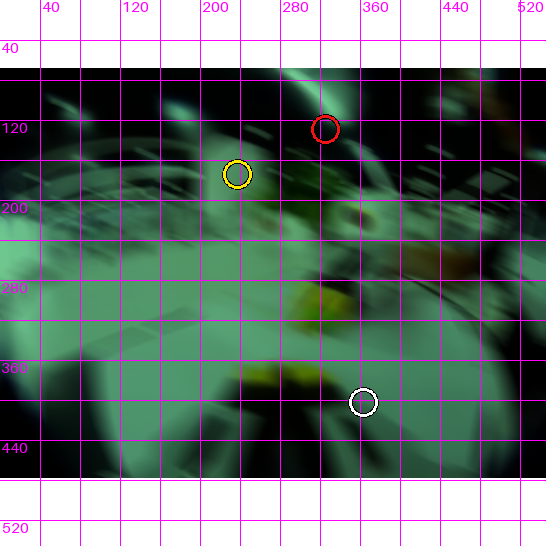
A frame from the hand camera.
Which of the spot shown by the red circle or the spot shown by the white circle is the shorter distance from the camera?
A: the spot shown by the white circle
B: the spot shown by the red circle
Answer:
A: the spot shown by the white circle
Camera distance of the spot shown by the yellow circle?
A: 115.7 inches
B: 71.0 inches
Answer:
A: 115.7 inches
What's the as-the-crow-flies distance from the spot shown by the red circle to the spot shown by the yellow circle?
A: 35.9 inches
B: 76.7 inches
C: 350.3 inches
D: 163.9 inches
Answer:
B: 76.7 inches
